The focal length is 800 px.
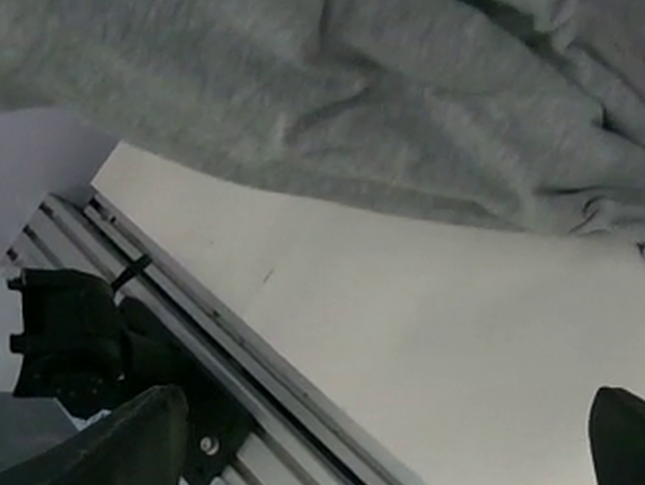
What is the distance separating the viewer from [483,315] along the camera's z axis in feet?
1.700

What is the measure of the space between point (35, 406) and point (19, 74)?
0.474 m

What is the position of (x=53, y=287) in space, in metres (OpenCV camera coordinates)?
(-0.185, 0.032, 0.566)

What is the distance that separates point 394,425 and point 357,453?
0.034 meters

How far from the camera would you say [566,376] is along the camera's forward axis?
469mm

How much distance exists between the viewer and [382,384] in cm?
54.3

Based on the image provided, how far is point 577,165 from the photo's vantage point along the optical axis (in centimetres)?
40.8

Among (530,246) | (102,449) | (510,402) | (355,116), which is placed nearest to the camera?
(102,449)

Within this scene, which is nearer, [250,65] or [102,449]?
[102,449]

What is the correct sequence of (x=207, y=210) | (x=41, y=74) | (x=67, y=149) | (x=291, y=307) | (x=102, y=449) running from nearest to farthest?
(x=102, y=449)
(x=41, y=74)
(x=291, y=307)
(x=207, y=210)
(x=67, y=149)

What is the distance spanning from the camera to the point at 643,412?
0.118 meters

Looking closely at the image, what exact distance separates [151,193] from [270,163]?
404mm

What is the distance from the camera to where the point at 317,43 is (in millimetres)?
354

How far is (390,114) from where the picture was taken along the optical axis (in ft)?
1.303

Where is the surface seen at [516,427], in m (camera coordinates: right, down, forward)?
(0.119, 0.114, 0.475)

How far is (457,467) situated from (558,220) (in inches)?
6.87

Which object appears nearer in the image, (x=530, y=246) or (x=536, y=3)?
(x=536, y=3)

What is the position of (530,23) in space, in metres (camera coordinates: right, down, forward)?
(0.100, -0.105, 0.380)

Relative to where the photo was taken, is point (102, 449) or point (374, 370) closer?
point (102, 449)

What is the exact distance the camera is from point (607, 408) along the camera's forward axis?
0.442 feet

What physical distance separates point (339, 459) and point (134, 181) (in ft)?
1.250

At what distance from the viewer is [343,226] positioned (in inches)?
24.36

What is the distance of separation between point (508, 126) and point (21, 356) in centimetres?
34.0
